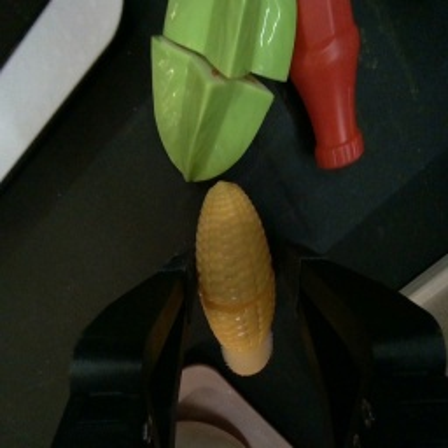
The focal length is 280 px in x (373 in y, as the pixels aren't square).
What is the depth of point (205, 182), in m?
0.150
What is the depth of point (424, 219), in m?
0.156
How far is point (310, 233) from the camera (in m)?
0.158
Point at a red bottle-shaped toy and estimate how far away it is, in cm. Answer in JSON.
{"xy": [328, 88], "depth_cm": 11.7}
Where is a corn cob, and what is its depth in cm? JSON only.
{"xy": [238, 280], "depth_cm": 12.7}
